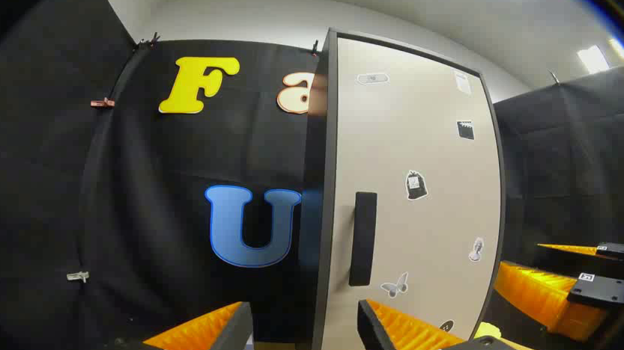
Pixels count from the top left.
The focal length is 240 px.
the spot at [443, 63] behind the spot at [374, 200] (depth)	11.3 cm
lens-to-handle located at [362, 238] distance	30.3 cm
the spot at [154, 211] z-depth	65.8 cm
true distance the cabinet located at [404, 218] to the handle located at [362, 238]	8.6 cm
